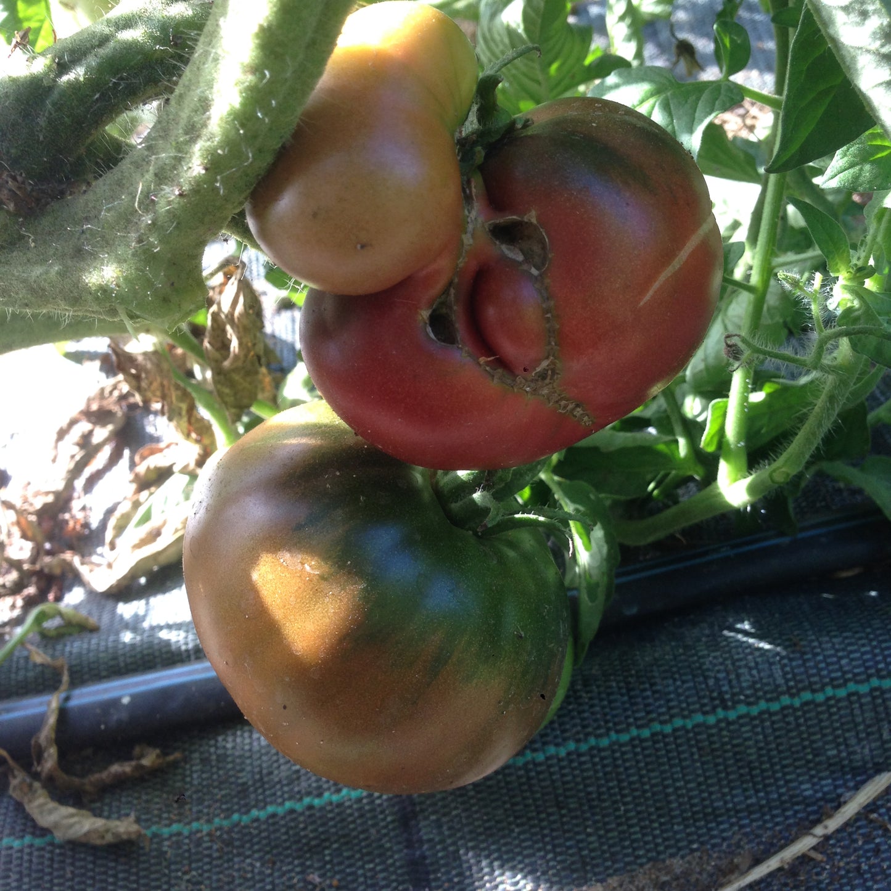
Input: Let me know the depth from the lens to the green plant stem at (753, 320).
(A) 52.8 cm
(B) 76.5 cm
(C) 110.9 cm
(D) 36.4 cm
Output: D
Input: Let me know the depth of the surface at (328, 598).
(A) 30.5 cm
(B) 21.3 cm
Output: A
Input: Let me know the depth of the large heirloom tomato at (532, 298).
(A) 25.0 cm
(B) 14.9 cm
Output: A
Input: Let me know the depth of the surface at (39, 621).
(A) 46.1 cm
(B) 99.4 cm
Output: A
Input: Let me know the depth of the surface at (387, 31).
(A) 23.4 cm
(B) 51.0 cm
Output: A
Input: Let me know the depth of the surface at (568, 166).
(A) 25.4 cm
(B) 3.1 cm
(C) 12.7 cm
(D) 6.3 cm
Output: A
